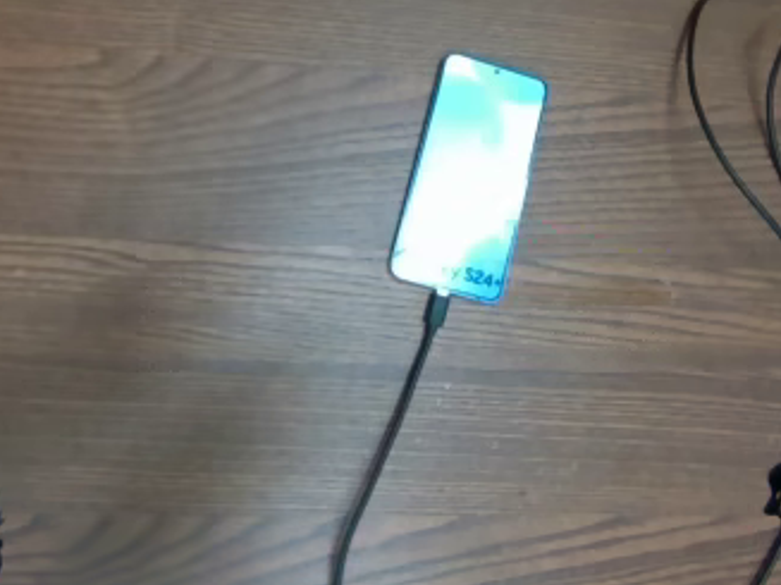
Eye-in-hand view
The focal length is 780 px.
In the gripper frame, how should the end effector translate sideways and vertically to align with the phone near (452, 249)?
5.5 cm to the right, 18.3 cm down
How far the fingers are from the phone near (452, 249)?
around 41.3 cm
